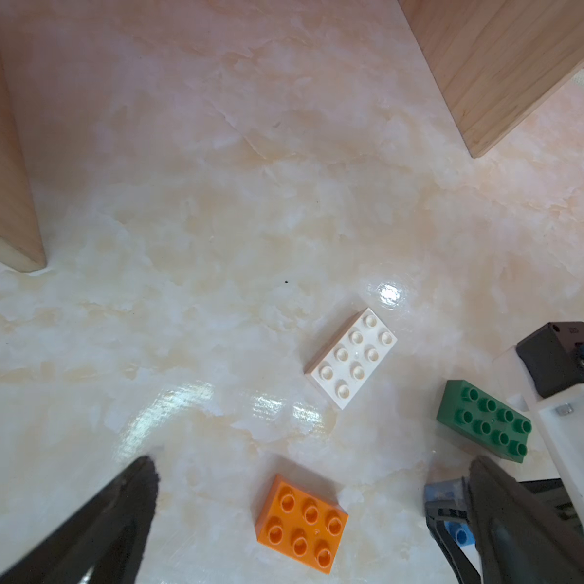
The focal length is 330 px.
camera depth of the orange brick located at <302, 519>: 0.195 metres
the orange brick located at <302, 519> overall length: 0.051 metres
